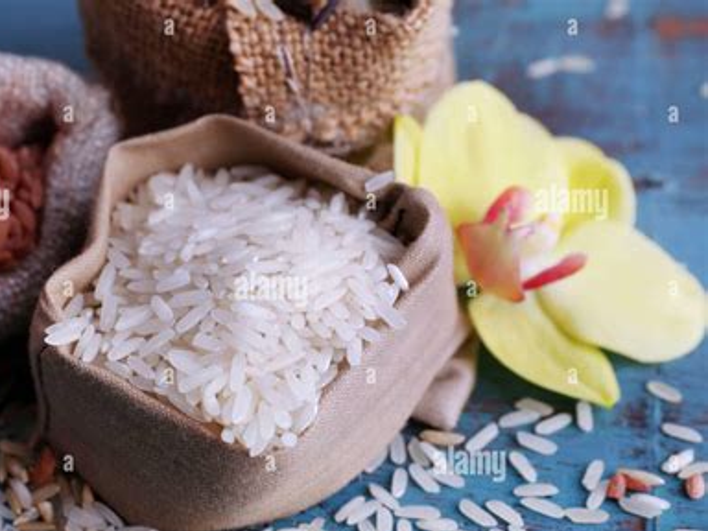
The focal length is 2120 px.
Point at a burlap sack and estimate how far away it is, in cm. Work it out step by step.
Location: (188, 448)
Endpoints: (74, 460), (450, 246)
Apparent size = √((450 − 74)² + (460 − 246)²) = 433 px
Actual size ≈ 7.9 cm
Distance from the camera = focal length × actual size / apparent size = 2120 × 7.9 / 433 = 38.7 cm
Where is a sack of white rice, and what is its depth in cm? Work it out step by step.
Location: (244, 327)
Endpoints: (41, 426), (447, 227)
Apparent size = √((447 − 41)² + (426 − 227)²) = 452 px
Actual size ≈ 8.3 cm
Distance from the camera = focal length × actual size / apparent size = 2120 × 8.3 / 452 = 38.9 cm
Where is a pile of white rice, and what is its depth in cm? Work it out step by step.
Location: (238, 299)
Endpoints: (47, 329), (404, 284)
Apparent size = √((404 − 47)² + (329 − 284)²) = 360 px
Actual size ≈ 6.6 cm
Distance from the camera = focal length × actual size / apparent size = 2120 × 6.6 / 360 = 38.9 cm
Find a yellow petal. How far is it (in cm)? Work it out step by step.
Location: (542, 349)
Endpoints: (469, 303), (618, 397)
Apparent size = √((618 − 469)² + (397 − 303)²) = 176 px
Actual size ≈ 3.5 cm
Distance from the camera = focal length × actual size / apparent size = 2120 × 3.5 / 176 = 42.2 cm
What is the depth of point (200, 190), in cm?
41.5
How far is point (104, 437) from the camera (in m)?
0.385
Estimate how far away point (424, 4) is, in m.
0.410
